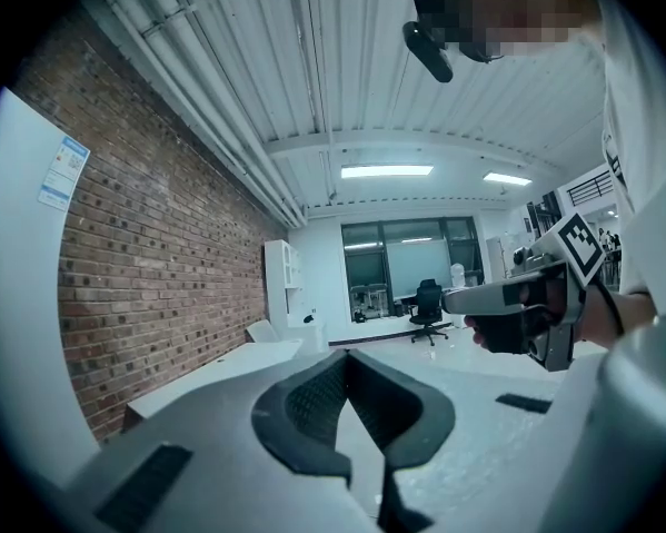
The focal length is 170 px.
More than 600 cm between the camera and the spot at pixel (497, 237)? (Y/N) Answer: N.
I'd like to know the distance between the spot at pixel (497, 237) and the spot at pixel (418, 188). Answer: 204.6 cm.
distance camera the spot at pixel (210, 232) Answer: 125.9 cm.
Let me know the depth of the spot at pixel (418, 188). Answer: 291.6 cm.
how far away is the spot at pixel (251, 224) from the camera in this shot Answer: 201.6 cm.
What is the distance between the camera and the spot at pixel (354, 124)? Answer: 151.8 cm.
